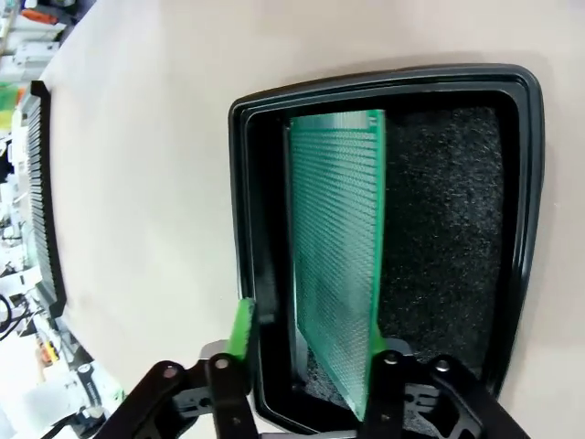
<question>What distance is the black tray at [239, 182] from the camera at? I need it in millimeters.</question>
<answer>About 160 mm</answer>
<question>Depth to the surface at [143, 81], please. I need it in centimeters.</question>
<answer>About 26.0 cm</answer>
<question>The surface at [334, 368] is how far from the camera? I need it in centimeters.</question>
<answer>About 13.4 cm</answer>
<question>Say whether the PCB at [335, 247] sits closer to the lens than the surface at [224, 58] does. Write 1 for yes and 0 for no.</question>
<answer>1</answer>
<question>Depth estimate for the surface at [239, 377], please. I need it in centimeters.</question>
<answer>About 9.7 cm</answer>
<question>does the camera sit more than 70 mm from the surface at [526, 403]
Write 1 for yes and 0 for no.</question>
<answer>1</answer>
